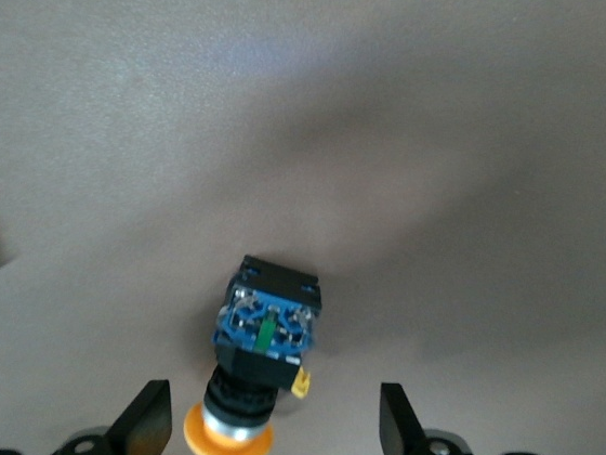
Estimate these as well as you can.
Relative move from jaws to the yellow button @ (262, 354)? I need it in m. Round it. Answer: 0.01 m left, then 0.02 m up, then 0.01 m back
